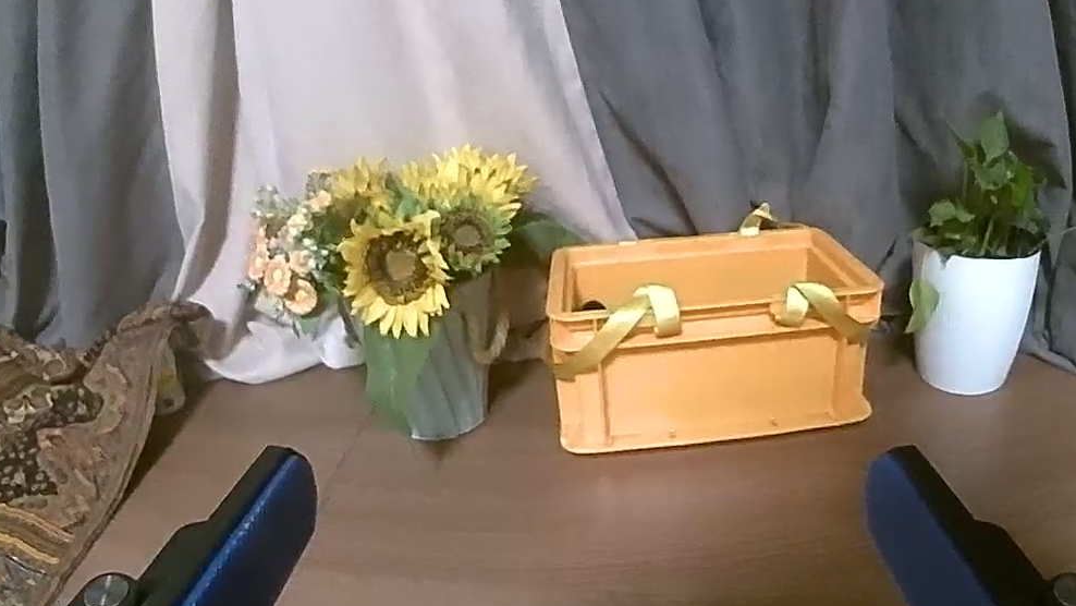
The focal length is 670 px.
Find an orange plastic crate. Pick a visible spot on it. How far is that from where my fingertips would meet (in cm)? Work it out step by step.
Where the fingertips would meet: at (588, 436), depth ≈ 13.1 cm
Orange plastic crate: at (707, 353), depth ≈ 55.5 cm
Forward = object depth - fingertip depth = 55.5 - 13.1 = 42.4 cm
Right of the fingertips ≈ 9.9 cm
Down from the fingertips ≈ 4.2 cm
Straight-line distance = sqrt(forward^2 + right^2 + down^2) = sqrt(42.4^2 + 9.9^2 + 4.2^2) = 43.7 cm
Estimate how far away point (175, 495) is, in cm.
53.6
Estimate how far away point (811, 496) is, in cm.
49.7
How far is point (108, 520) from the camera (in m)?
0.488
